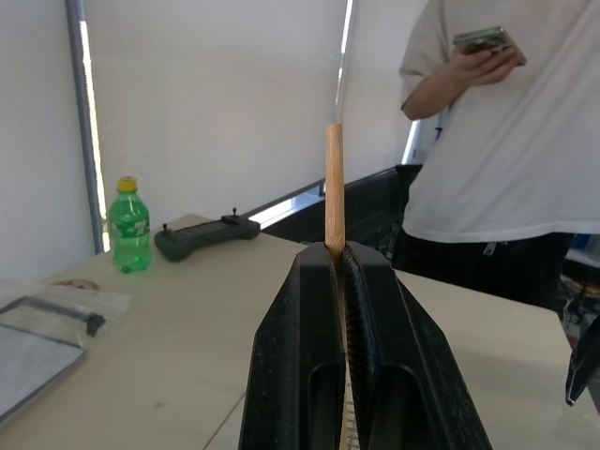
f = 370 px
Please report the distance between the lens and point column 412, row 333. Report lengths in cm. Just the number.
6.5
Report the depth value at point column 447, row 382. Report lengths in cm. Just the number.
6.1
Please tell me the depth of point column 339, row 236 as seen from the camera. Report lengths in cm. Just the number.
10.0
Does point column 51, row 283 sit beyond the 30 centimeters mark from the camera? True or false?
true
